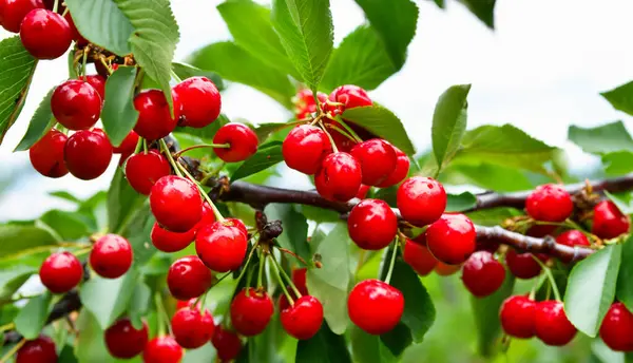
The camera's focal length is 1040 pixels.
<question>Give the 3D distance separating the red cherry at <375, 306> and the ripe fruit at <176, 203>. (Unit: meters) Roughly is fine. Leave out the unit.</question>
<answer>0.09</answer>
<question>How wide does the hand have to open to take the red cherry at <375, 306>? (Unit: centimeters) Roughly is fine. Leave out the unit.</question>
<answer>2</answer>
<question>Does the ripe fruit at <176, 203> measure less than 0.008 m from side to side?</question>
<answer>No</answer>
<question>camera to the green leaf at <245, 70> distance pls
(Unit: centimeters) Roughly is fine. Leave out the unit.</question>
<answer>52</answer>
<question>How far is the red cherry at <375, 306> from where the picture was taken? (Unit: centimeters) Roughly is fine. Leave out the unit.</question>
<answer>39</answer>
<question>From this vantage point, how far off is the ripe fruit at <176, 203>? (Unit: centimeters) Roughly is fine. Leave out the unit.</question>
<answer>34</answer>
